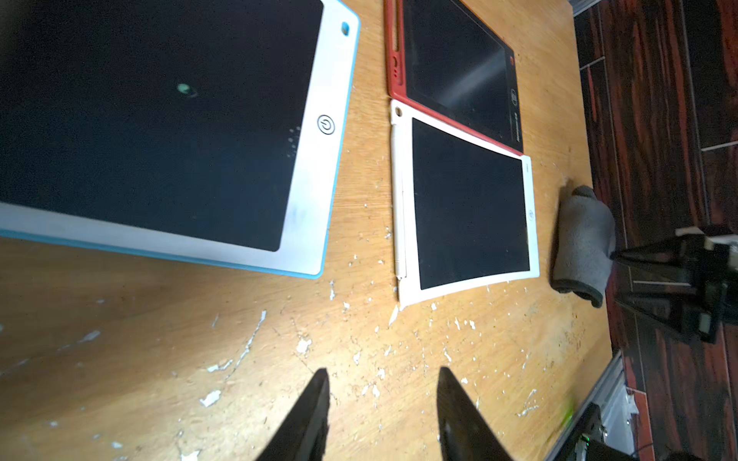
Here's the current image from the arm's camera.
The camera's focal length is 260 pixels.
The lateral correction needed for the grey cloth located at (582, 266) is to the right.
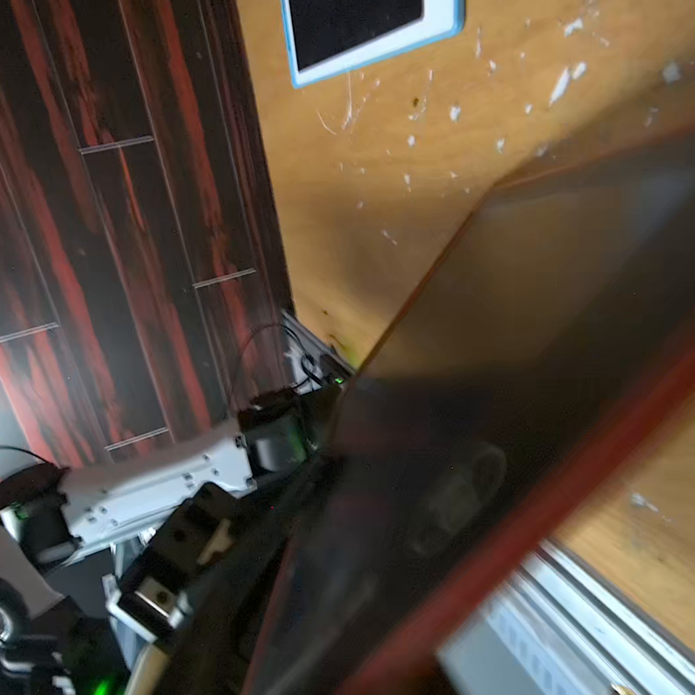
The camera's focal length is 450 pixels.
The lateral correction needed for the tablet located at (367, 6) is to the right.
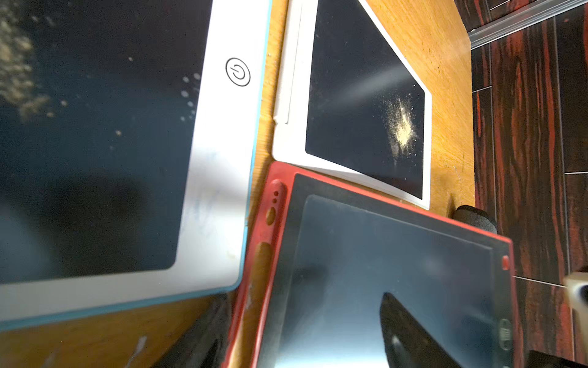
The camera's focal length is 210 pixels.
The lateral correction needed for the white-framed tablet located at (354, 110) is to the right.
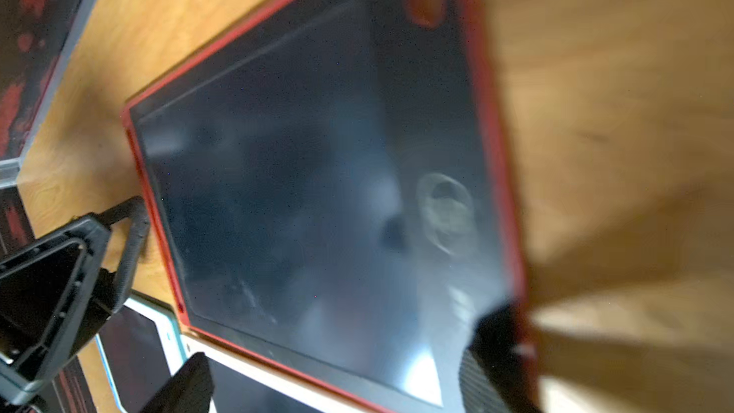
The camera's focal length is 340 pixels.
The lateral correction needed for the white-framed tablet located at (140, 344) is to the left.
